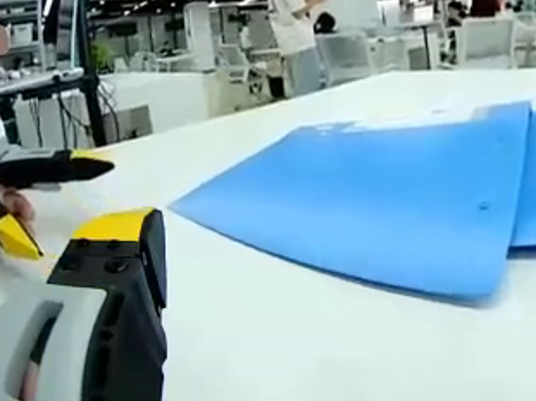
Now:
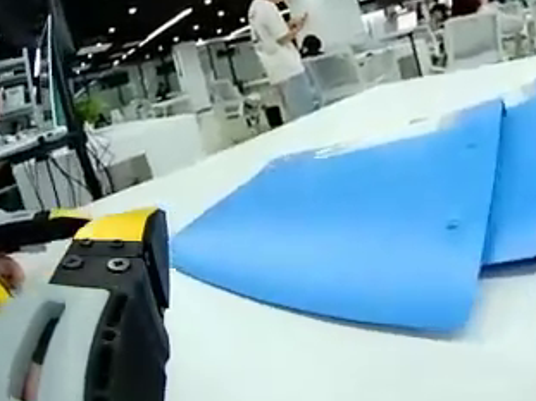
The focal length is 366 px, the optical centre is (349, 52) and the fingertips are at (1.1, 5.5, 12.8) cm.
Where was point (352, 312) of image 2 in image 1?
[376, 274]
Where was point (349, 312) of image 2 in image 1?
[372, 274]
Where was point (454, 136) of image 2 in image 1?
[484, 129]
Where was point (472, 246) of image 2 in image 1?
[500, 228]
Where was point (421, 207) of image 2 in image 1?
[451, 188]
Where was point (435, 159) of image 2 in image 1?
[463, 147]
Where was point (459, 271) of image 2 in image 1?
[487, 248]
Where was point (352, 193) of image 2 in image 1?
[381, 169]
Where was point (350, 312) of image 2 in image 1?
[374, 274]
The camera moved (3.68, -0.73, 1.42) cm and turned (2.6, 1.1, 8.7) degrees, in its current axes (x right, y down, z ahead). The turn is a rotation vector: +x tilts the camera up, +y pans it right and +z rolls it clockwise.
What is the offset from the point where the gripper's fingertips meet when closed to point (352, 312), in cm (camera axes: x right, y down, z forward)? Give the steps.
In image 1: (376, 274)
Lens distortion: too large to triangulate
Depth: about 17.1 cm
Right of the camera: about 0.1 cm
Down from the camera: about 14.9 cm
From the fingertips = (right, down, depth) - fingertips = (0.1, 14.9, 17.1) - (1.1, 5.5, 12.8) = (-1.0, 9.4, 4.3) cm
Between the fingers? no
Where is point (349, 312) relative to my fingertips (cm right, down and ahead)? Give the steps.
In image 1: (372, 274)
Lens distortion: too large to triangulate
Depth: about 17.2 cm
Right of the camera: about -0.1 cm
Down from the camera: about 15.0 cm
From the fingertips = (right, down, depth) - fingertips = (-0.1, 15.0, 17.2) - (1.1, 5.5, 12.8) = (-1.2, 9.5, 4.4) cm
Between the fingers? no
